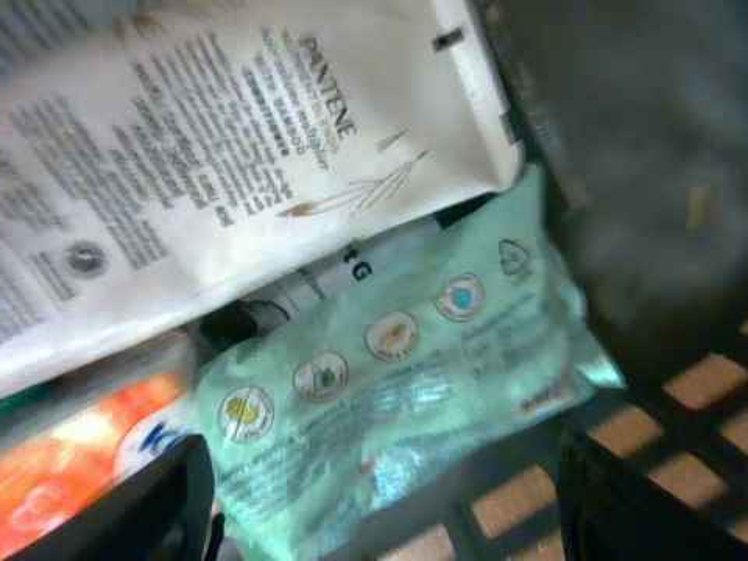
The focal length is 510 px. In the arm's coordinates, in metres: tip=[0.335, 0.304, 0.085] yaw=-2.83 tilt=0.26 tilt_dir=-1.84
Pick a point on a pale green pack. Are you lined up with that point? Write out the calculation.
Pale green pack: at (440, 357)
Where the gripper would land: (367, 397)
Offset right in the image ~ 0.017 m
Offset up in the image ~ 0.008 m
Image right, in the arm's axes = (cos(yaw), sin(yaw)) = (cos(-2.83), sin(-2.83)) = (-0.952, -0.307)
Image up, in the arm's axes = (-sin(yaw), cos(yaw)) = (0.307, -0.952)
Move = offset right * image right + offset up * image up = 0.017 * (-0.952, -0.307) + 0.008 * (0.307, -0.952) = (-0.014, -0.013) m
New position = tip + move = (0.335, 0.304) + (-0.014, -0.013) = (0.321, 0.291) m
Length of the move = sqrt((-0.014)**2 + (-0.013)**2) = 0.019 m
Lined up (within 0.02 m)? 0.019 < 0.02, so yes
